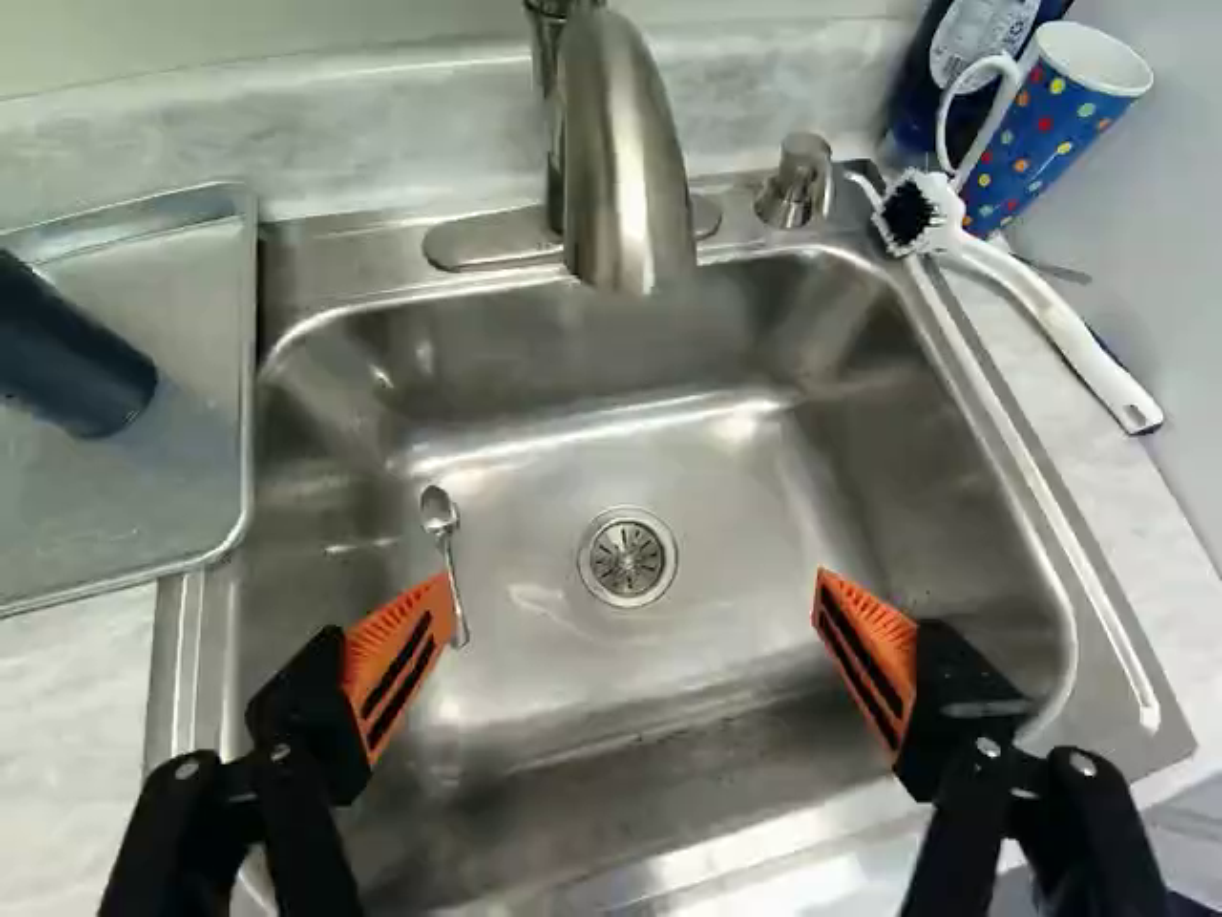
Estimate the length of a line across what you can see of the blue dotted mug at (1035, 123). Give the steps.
Real size ≈ 10.8 cm
Edge pixels: (978, 62), (1072, 162)
Size in the image = √((1072 − 978)² + (162 − 62)²) = 137 px
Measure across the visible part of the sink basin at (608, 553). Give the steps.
Real size ≈ 64.3 cm
Edge pixels: (163, 591), (1076, 514)
Size in the image = √((1076 − 163)² + (591 − 514)²) = 916 px
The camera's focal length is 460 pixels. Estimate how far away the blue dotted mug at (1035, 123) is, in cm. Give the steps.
Distance = focal length × real size / size in the image = 460 × 10.8 / 137 = 36.3 cm
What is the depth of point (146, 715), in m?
0.26
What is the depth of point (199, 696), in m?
0.27
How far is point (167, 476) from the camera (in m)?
0.30
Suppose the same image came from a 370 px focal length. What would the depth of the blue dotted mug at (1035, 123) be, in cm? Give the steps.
Distance = focal length × real size / size in the image = 370 × 10.8 / 137 = 29.2 cm
